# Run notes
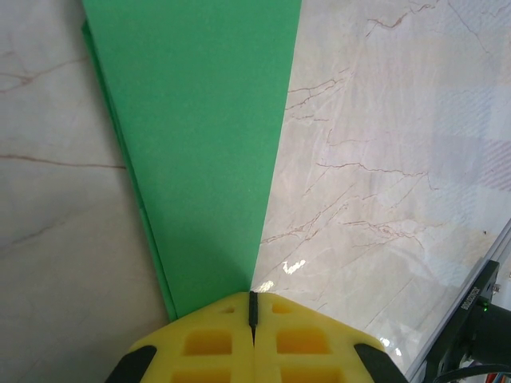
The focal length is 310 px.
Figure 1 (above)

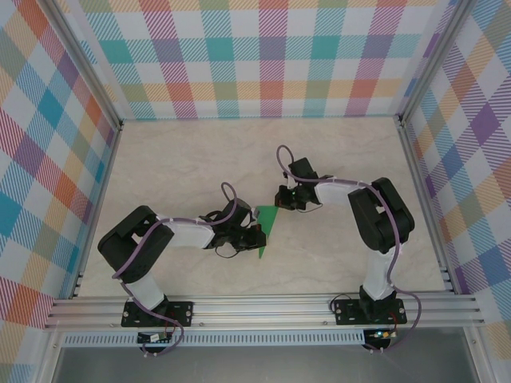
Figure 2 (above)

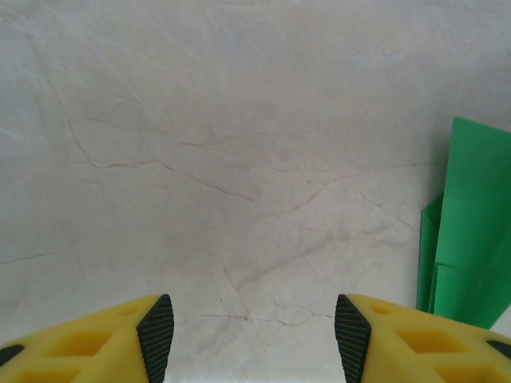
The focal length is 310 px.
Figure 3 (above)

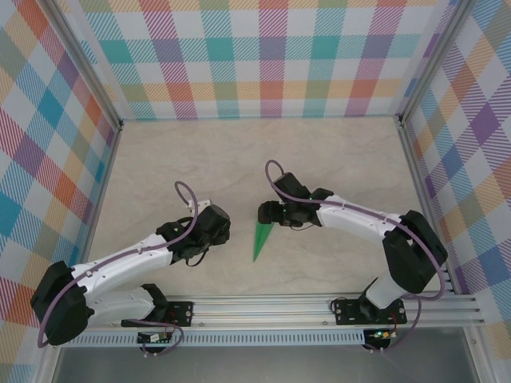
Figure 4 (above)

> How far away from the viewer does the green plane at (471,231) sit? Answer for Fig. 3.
19.7 cm
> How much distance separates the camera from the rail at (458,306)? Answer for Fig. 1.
32.4 cm
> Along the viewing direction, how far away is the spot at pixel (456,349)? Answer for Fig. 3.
6.1 cm
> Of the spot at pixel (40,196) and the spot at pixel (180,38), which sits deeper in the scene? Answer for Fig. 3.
the spot at pixel (180,38)
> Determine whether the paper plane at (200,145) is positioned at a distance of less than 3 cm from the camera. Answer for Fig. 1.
no
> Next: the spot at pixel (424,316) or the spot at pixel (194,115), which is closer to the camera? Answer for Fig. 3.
the spot at pixel (424,316)
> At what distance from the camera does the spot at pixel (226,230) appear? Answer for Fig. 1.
7.9 cm
